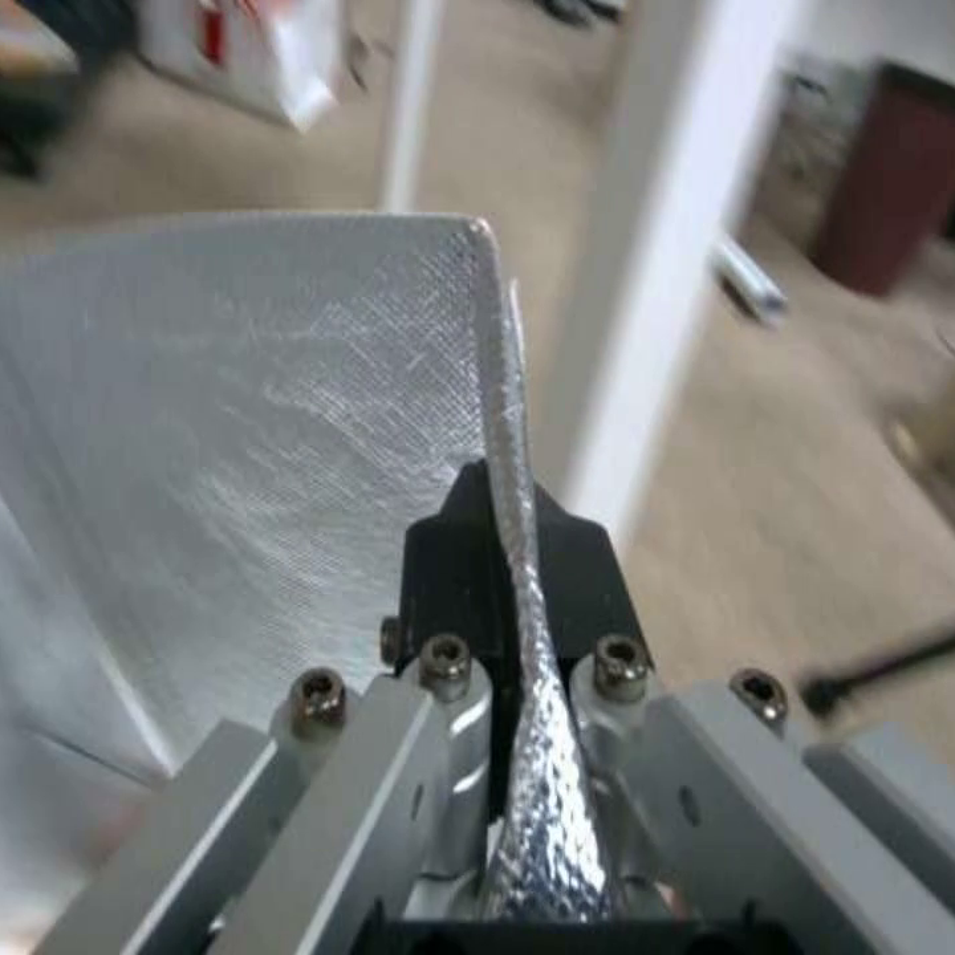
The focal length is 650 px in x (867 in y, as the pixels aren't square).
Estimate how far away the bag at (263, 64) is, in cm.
114.9
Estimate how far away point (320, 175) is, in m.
1.033
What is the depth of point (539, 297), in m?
0.912
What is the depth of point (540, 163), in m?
1.315
